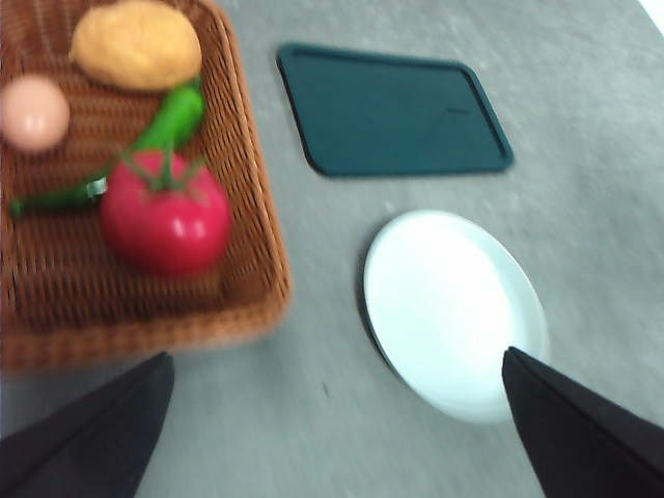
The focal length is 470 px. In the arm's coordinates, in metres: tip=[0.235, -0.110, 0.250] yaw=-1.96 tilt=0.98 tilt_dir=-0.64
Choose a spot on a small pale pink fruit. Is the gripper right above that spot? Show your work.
Small pale pink fruit: at (34, 113)
Going straight down, the gripper lands at: (218, 480)
Gap right in the image ≈ -0.156 m
Gap up in the image ≈ 0.202 m
Image right, in the arm's axes = (cos(yaw), sin(yaw)) = (cos(-1.96), sin(-1.96)) = (-0.379, -0.925)
Image up, in the arm's axes = (-sin(yaw), cos(yaw)) = (0.925, -0.379)
Move = gap right × image right + gap up × image up = -0.156 × (-0.379, -0.925) + 0.202 × (0.925, -0.379) = (0.246, 0.068) m
Target = tip + move = (0.235, -0.110) + (0.246, 0.068) = (0.481, -0.042) m
Distance to move = √(0.246² + 0.068²) = 0.255 m
Lined up (within 0.02 m)? 0.255 ≥ 0.02, so no
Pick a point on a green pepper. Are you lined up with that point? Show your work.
Green pepper: at (167, 125)
Going straight down, the gripper lands at: (218, 480)
Gap right in the image ≈ -0.078 m
Gap up in the image ≈ 0.227 m
Image right, in the arm's axes = (cos(yaw), sin(yaw)) = (cos(-1.96), sin(-1.96)) = (-0.379, -0.925)
Image up, in the arm's axes = (-sin(yaw), cos(yaw)) = (0.925, -0.379)
Move = gap right × image right + gap up × image up = -0.078 × (-0.379, -0.925) + 0.227 × (0.925, -0.379) = (0.240, -0.014) m
Target = tip + move = (0.235, -0.110) + (0.240, -0.014) = (0.475, -0.124) m
Distance to move = √(0.240² + (-0.014)²) = 0.240 m
Lined up (within 0.02 m)? 0.240 ≥ 0.02, so no
